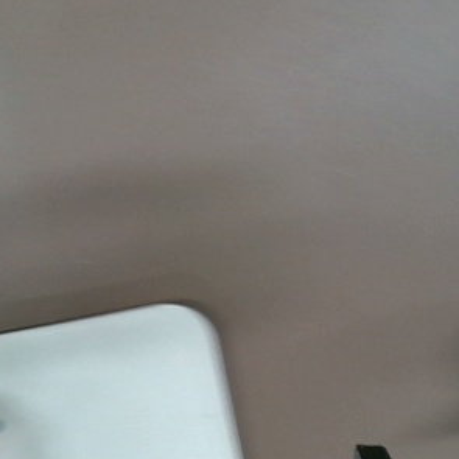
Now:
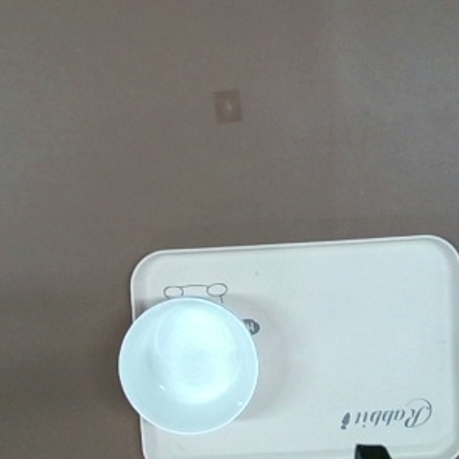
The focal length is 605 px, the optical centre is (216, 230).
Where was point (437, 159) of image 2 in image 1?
[165, 209]
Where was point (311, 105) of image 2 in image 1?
[1, 165]
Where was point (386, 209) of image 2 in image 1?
[115, 276]
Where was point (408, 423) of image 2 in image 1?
out of view
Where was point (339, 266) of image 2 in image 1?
[74, 348]
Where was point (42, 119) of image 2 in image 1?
out of view
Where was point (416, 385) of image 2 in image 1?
out of view
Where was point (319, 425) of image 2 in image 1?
out of view
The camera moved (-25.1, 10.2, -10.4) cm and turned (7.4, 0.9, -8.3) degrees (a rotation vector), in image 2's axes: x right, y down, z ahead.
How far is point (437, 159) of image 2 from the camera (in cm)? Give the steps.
Same point in image 1: (165, 209)
Lens distortion: small
With the camera's turn undone = (165, 209) rotated by (-7.4, -0.9, 8.3) degrees = (153, 279)
Shift in x = 153 - 437 = -284 px
Pixels from centre = 153 - 216 = -63 px
Depth = (focal length * move right - pixels from centre * move ahead) / shift = (605 * (-25.1) - (-63) * (-10.4)) / (-284) = (-15185.5 - 655.2) / (-284) = -15840.7 / (-284) = 55.8 cm
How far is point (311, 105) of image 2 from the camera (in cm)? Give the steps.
Same point in image 1: (1, 165)
Lens distortion: small
With the camera's turn undone = (1, 165) rotated by (-7.4, -0.9, 8.3) degrees = (-2, 212)
Shift in x = -2 - 311 = -313 px
Pixels from centre = -2 - 216 = -218 px
Depth = (focal length * move right - pixels from centre * move ahead) / shift = (605 * (-25.1) - (-218) * (-10.4)) / (-313) = (-15185.5 - 2267.2) / (-313) = -17452.7 / (-313) = 55.8 cm
